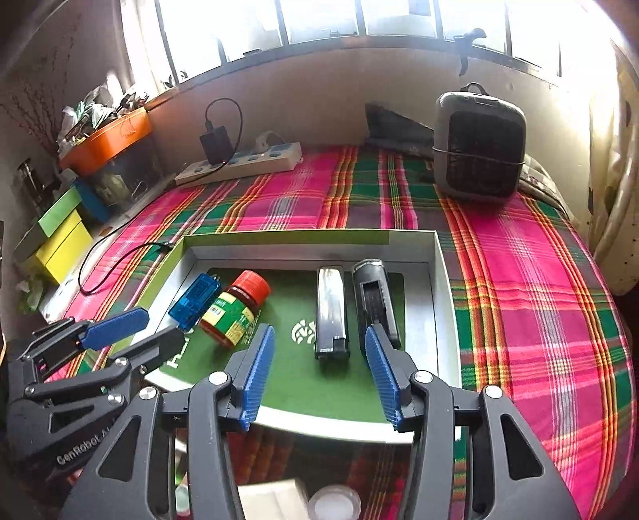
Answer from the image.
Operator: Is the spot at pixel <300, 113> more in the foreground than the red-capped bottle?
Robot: no
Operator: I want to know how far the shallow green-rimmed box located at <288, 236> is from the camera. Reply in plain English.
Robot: Estimated at 21 cm.
